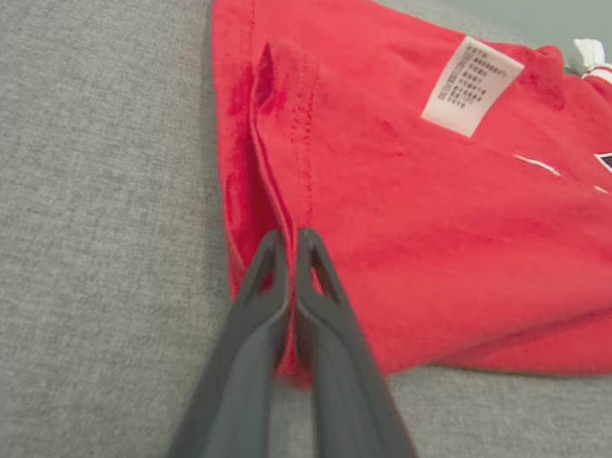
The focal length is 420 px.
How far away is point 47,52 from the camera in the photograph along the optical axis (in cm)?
13.8

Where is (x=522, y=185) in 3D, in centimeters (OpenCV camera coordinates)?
(8.8, -1.8, 17.4)

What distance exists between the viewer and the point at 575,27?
0.701 meters

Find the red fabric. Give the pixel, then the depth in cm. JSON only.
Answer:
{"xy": [502, 215], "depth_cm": 16.1}

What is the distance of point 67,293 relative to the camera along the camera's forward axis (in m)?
0.100

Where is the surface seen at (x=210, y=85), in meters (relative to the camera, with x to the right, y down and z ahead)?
(-0.037, -0.056, 0.159)

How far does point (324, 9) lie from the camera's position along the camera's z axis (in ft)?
0.713

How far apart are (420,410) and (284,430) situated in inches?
1.61

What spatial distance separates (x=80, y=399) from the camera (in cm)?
9.1

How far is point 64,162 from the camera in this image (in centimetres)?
11.8

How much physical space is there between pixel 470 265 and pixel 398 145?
0.173 feet

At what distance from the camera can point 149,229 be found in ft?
0.383

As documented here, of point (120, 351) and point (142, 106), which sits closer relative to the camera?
point (120, 351)

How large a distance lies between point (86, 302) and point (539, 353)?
0.139 m

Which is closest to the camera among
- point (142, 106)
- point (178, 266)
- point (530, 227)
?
point (178, 266)

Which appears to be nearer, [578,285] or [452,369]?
[452,369]

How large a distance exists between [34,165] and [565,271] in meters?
0.179

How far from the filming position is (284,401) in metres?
0.106
